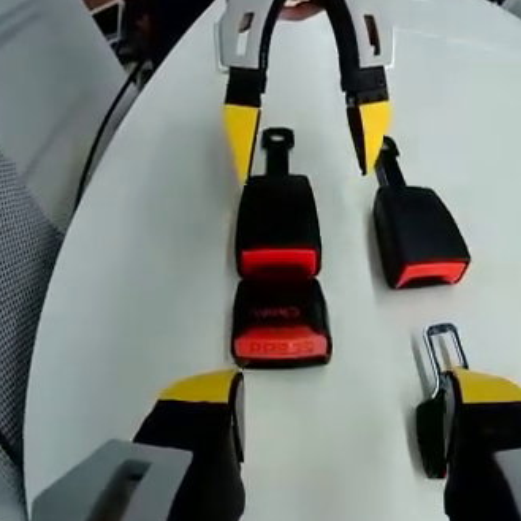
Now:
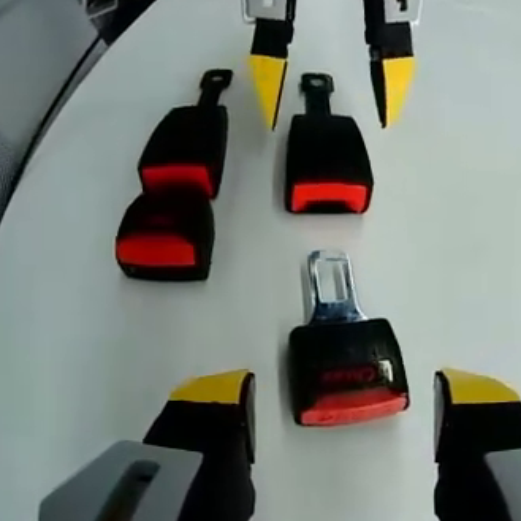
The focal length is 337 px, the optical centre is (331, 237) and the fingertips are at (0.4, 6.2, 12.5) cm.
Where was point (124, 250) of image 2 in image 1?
[242, 345]
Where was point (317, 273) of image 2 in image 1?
[435, 346]
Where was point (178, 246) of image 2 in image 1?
[307, 337]
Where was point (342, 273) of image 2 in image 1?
[451, 343]
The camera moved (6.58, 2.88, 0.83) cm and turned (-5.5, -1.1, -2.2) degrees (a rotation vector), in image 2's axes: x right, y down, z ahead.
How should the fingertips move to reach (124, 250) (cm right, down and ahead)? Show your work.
In image 1: (242, 345)
Lens distortion: too large to triangulate
Depth ≈ 15.0 cm
Right of the camera ≈ -10.7 cm
Down from the camera ≈ 0.7 cm
From the fingertips = (right, down, depth) - fingertips = (-10.7, 0.7, 15.0) - (0.4, 6.2, 12.5) = (-11.1, -5.5, 2.5) cm
Between the fingers? no
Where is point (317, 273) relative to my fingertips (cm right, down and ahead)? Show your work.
In image 1: (435, 346)
Lens distortion: significant, but it mostly cancels in the depth
With the camera's turn undone = (435, 346) rotated by (5.5, 1.1, 2.2) degrees = (436, 316)
Parallax in x = 436 - 317 = 119 px
Pixels from centre = 436 - 331 = 105 px
Depth = (focal length · move right - pixels from centre · move ahead) / parallax = (337 · 6.58 - 105 · 0.83) / 119 = (2217.46 - 87.15) / 119 = 2130.31 / 119 = 17.9 cm
Right of the camera = (x - centre x) · depth / focal length = (317 - 331) · 17.9 / 337 = -0.7 cm
Down from the camera = (y - centre y) · depth / focal length = (273 - 237) · 17.9 / 337 = 1.9 cm
From the fingertips = (right, down, depth) - fingertips = (-0.7, 1.9, 17.9) - (0.4, 6.2, 12.5) = (-1.1, -4.3, 5.4) cm
Between the fingers? no
